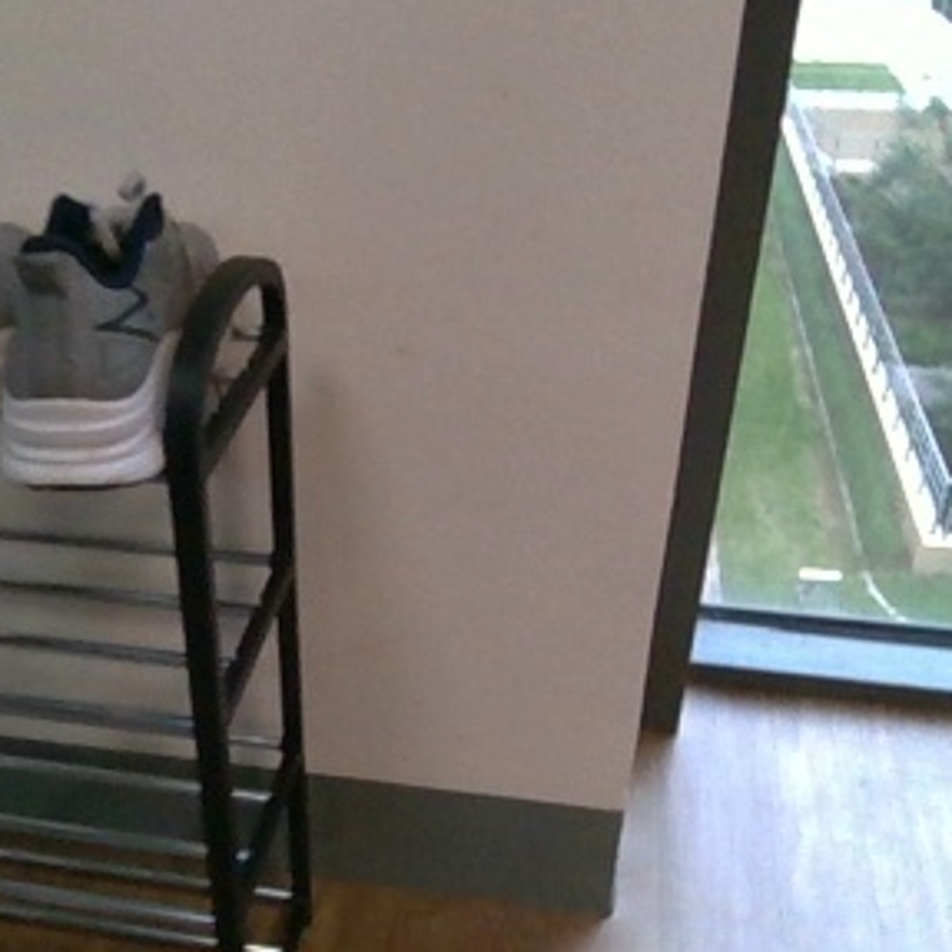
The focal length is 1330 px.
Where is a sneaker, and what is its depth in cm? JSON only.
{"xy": [111, 270], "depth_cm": 57.2}
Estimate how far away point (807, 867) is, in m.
1.025
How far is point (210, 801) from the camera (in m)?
0.697
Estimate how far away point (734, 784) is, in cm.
110.5
